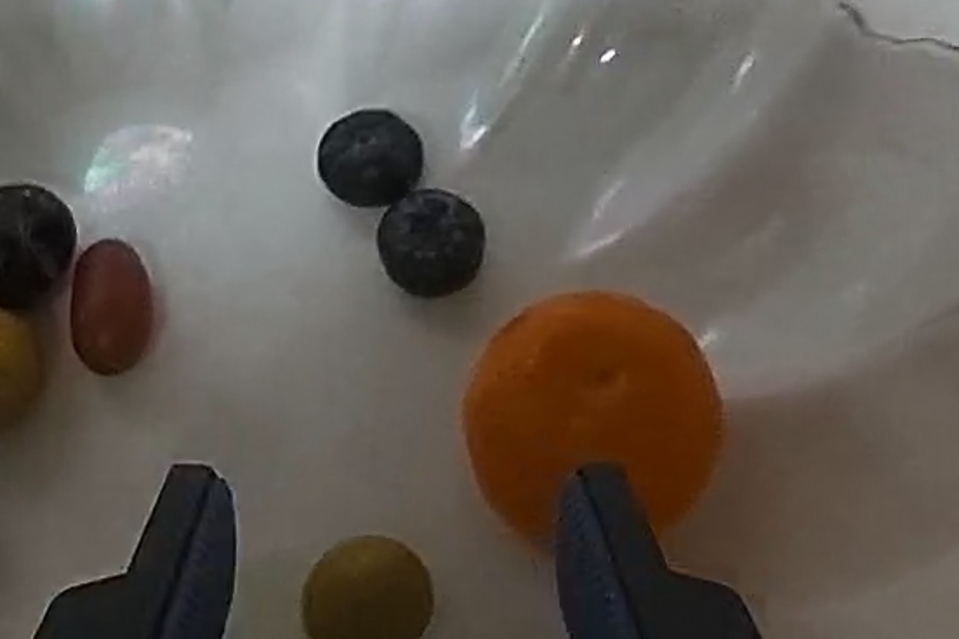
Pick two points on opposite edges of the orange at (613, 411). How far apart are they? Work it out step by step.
Physical size ≈ 4.4 cm
Edge pixels: (463, 435), (719, 395)
Size in pixels = √((719 − 463)² + (435 − 395)²) = 259 px
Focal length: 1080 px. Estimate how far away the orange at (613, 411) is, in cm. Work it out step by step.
Distance from the camera = focal length × physical size / size in pixels = 1080 × 4.4 / 259 = 18.3 cm
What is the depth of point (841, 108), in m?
0.180
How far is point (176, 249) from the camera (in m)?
0.232
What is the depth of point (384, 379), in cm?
21.1
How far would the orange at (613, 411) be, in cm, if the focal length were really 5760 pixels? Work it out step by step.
Distance from the camera = focal length × physical size / size in pixels = 5760 × 4.4 / 259 = 97.9 cm
